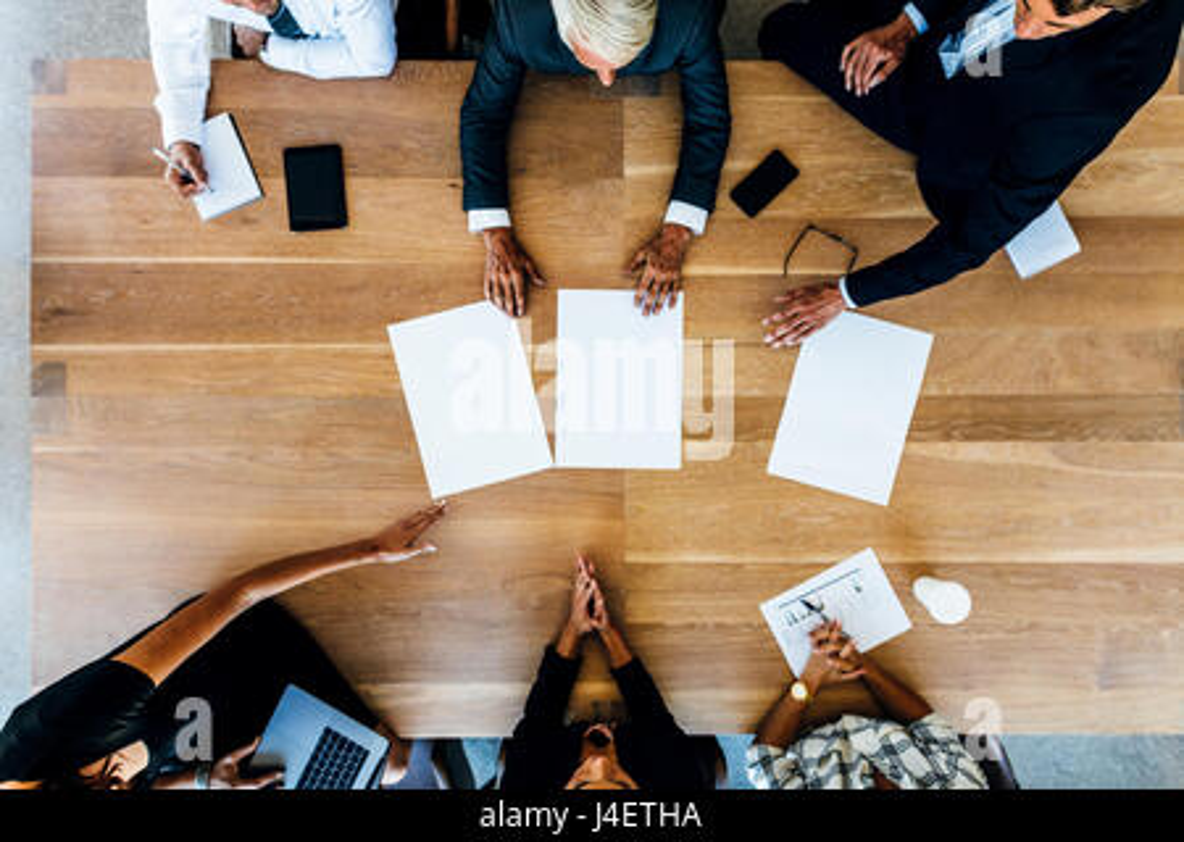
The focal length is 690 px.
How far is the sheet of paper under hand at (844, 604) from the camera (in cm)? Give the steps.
Endpoints: (778, 648), (893, 587)
Real size ≈ 24.0 cm
Size in pixels = √((893 − 778)² + (648 − 587)²) = 130 px
Depth = focal length × real size ÷ size in pixels = 690 × 24.0 ÷ 130 = 127.4 cm
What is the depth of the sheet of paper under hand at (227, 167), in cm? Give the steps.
Endpoints: (208, 119), (242, 207)
Real size ≈ 17.2 cm
Size in pixels = √((242 − 208)² + (207 − 119)²) = 94 px
Depth = focal length × real size ÷ size in pixels = 690 × 17.2 ÷ 94 = 126.3 cm
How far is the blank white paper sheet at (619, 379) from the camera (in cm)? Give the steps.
Endpoints: (618, 290), (618, 469)
Real size ≈ 32.8 cm
Size in pixels = 469 − 290 = 179 px
Depth = focal length × real size ÷ size in pixels = 690 × 32.8 ÷ 179 = 126.4 cm
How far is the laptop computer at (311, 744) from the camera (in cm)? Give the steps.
Endpoints: (266, 724), (377, 783)
Real size ≈ 23.7 cm
Size in pixels = √((377 − 266)² + (783 − 724)²) = 126 px
Depth = focal length × real size ÷ size in pixels = 690 × 23.7 ÷ 126 = 129.8 cm
